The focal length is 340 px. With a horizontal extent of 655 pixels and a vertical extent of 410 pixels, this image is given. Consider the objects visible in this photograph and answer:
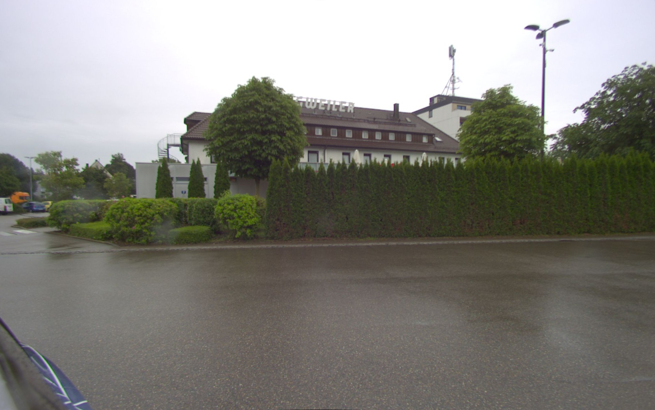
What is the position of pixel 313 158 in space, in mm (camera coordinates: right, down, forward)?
(-949, -4618, 35686)

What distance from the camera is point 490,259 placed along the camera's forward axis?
13.1 meters

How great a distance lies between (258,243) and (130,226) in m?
4.76

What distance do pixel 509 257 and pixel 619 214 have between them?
187 inches

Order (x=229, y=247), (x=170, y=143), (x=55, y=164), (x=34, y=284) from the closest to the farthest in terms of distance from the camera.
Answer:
(x=34, y=284) < (x=229, y=247) < (x=55, y=164) < (x=170, y=143)

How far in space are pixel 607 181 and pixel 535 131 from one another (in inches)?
128

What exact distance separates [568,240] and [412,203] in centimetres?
548

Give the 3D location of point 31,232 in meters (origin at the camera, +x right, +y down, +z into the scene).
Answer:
(-14.70, 1.41, 17.17)

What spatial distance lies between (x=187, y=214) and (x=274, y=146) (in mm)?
5720

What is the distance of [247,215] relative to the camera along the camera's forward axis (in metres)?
12.5

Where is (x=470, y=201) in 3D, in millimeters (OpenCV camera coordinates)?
(5688, -109, 13056)

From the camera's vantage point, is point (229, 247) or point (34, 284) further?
point (229, 247)

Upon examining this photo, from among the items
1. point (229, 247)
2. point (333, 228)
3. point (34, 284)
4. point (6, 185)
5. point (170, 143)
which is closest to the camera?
point (34, 284)

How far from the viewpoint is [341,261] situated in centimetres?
1276

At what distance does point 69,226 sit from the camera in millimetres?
15467

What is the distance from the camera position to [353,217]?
12.8m

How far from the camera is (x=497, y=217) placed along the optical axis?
13.2 meters

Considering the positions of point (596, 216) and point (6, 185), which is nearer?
point (596, 216)

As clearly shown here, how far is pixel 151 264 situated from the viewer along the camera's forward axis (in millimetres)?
12196

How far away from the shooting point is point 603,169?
43.7 ft

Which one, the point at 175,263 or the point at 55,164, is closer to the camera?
the point at 175,263

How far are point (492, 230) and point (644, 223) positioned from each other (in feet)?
20.1

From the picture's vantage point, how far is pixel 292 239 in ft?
41.8
